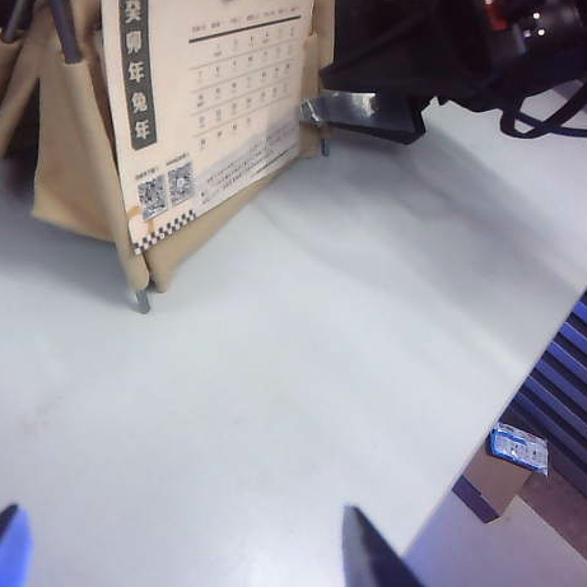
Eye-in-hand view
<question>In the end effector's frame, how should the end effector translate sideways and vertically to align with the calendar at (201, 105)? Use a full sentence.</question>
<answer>The gripper should go 1.0 centimetres to the left and 2.2 centimetres up.</answer>
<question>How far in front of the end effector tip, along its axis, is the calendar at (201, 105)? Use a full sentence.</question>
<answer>In the gripper's forward direction, the gap from the tips to the calendar at (201, 105) measures 20.6 centimetres.</answer>
